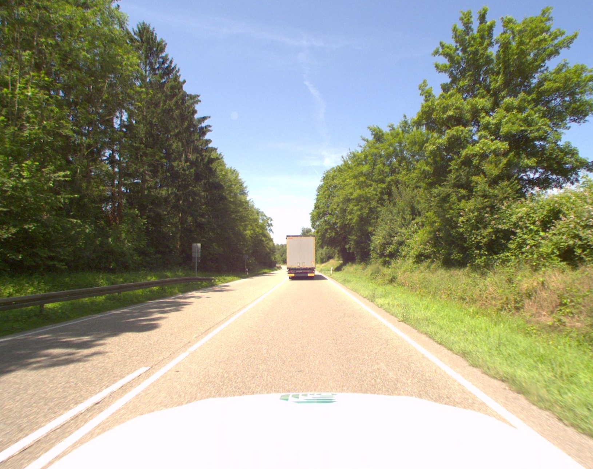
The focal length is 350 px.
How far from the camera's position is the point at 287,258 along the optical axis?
1206 inches

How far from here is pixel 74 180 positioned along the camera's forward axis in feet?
68.3

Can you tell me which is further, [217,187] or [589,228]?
[217,187]

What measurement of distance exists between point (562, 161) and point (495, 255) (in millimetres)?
4643

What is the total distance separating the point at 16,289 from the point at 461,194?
1776 cm

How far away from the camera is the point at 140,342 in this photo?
6.83 m

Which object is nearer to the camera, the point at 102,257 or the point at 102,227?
the point at 102,257

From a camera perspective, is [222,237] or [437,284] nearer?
[437,284]

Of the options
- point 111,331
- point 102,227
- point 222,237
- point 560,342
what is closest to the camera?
point 560,342

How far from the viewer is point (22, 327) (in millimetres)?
8815

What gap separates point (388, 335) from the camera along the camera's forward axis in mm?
7321

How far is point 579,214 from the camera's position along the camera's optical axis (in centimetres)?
980

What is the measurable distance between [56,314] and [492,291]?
13342 mm

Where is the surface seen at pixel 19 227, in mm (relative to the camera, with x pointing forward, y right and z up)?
(13467, -10356, 207)

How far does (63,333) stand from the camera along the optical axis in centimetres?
807

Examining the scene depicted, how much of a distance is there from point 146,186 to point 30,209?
23793mm

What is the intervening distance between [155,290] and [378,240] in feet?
71.8

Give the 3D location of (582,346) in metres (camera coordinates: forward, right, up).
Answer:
(6.39, 5.38, -2.07)

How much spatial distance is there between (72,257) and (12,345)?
11309 millimetres

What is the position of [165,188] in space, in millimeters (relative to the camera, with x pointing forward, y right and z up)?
(38163, -13873, 4666)

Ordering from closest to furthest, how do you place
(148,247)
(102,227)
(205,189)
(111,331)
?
(111,331) → (102,227) → (148,247) → (205,189)

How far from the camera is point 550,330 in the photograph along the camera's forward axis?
7.60m

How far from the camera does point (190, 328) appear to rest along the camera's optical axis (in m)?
8.31
